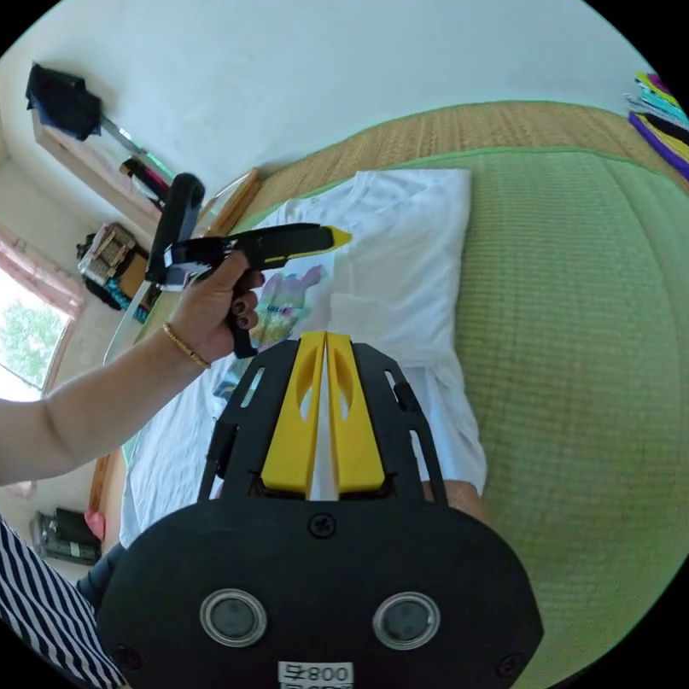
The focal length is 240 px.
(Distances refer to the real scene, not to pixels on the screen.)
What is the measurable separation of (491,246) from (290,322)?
26.5 centimetres

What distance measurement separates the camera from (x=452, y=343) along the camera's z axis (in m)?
0.200

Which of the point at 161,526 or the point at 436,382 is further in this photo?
the point at 436,382

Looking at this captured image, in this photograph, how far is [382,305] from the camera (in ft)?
0.838

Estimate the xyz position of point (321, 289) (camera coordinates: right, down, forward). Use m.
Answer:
(-0.031, -0.075, 0.320)

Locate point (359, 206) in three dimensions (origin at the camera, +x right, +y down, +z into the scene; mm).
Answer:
(27, -229, 362)

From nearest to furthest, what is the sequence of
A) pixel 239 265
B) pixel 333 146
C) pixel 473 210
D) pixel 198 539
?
pixel 198 539 → pixel 239 265 → pixel 473 210 → pixel 333 146

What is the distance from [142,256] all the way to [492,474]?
2.939 meters

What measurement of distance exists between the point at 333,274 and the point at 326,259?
4.1 cm

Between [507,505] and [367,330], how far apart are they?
7.84 inches

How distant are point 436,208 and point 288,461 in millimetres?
329

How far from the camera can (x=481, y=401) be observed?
171 mm

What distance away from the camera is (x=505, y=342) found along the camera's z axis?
0.585ft

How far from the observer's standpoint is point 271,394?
82mm

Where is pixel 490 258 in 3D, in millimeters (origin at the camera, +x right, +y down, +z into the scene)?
(152, -87, 214)

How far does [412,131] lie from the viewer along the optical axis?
0.407 metres

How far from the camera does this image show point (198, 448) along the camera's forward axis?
0.303m

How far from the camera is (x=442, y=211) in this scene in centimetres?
26.7

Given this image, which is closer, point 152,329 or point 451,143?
point 451,143

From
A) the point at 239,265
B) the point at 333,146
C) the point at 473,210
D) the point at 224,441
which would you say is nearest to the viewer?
the point at 224,441

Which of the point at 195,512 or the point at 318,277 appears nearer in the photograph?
the point at 195,512

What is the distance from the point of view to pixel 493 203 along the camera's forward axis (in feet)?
0.775
